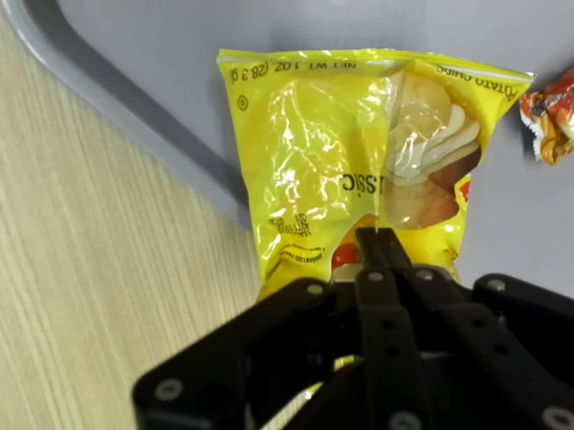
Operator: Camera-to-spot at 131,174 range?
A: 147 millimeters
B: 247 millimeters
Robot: B
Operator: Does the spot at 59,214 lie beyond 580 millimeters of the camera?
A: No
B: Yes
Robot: A
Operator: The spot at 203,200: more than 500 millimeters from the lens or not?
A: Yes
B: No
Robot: B
